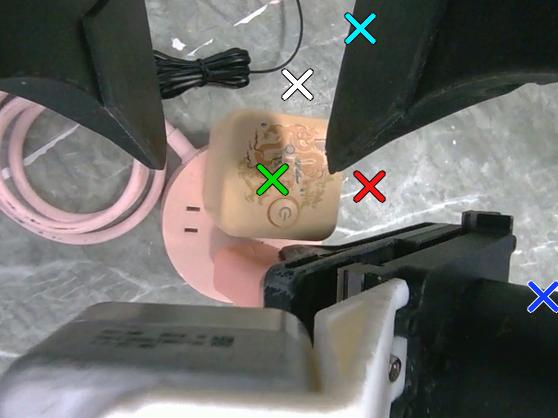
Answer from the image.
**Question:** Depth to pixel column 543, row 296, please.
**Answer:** 10.2 cm

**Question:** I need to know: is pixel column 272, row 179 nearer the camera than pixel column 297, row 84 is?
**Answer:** yes

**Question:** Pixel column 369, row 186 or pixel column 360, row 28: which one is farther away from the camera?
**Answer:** pixel column 369, row 186

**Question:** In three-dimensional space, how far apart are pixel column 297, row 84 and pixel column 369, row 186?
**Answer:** 8.9 cm

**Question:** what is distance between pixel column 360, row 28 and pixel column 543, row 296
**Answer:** 8.3 cm

